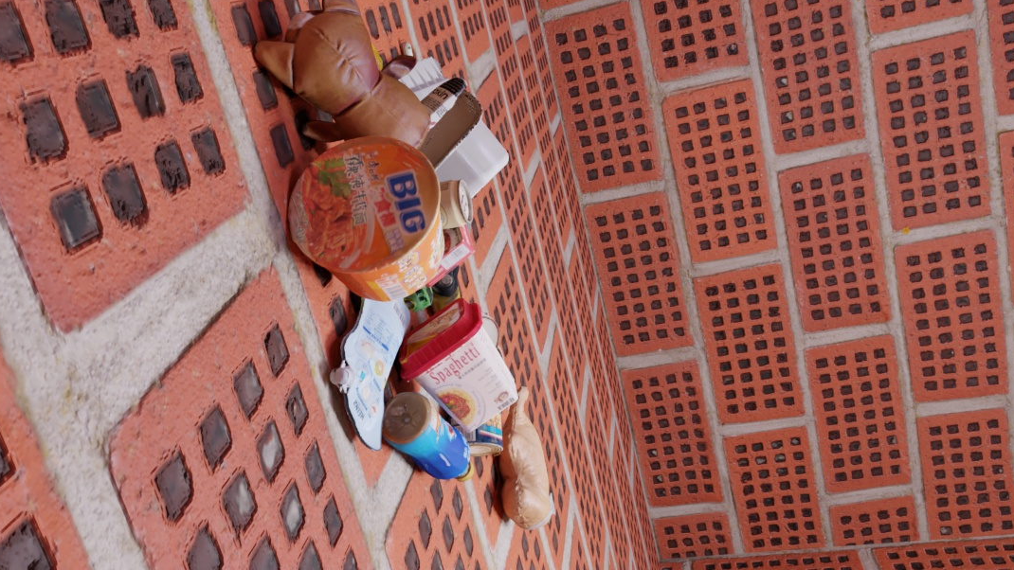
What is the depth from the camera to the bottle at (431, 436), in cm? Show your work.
Edge pixels: (385, 407), (470, 471)
Actual size parallel to the image plane ≈ 12.7 cm
Apparent size = √((470 - 385)² + (471 - 407)²) = 106 px
Focal length ≈ 870 px
Distance from the camera = focal length · actual size / apparent size = 870 · 12.7 / 106 = 104.2 cm
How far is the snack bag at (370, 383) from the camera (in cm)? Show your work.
Edge pixels: (400, 299), (366, 446)
Actual size parallel to the image plane ≈ 16.4 cm
Apparent size = √((400 - 366)² + (446 - 299)²) = 151 px
Distance from the camera = focal length · actual size / apparent size = 870 · 16.4 / 151 = 94.5 cm
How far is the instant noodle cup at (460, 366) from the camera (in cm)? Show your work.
Edge pixels: (425, 321), (494, 416)
Actual size parallel to the image plane ≈ 14.1 cm
Apparent size = √((494 - 425)² + (416 - 321)²) = 117 px
Distance from the camera = focal length · actual size / apparent size = 870 · 14.1 / 117 = 104.8 cm
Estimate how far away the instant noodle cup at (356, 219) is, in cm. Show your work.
Edge pixels: (365, 137), (365, 298)
Actual size parallel to the image plane ≈ 16.4 cm
Apparent size = 298 - 137 = 161 px
Distance from the camera = focal length · actual size / apparent size = 870 · 16.4 / 161 = 88.6 cm
